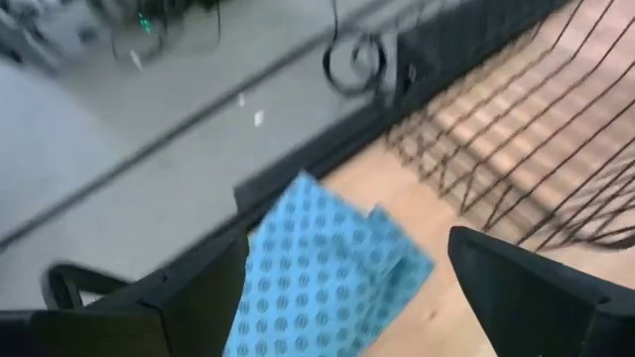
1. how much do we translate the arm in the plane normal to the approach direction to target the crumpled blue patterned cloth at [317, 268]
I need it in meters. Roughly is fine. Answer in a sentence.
The planar move that aligns the end effector with the crumpled blue patterned cloth at [317, 268] is 0.01m to the left and 0.09m down.
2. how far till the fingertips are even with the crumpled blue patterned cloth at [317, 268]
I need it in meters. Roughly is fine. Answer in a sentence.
The forward offset of the crumpled blue patterned cloth at [317, 268] from the gripper's fingertips along the tool axis is 0.11m.
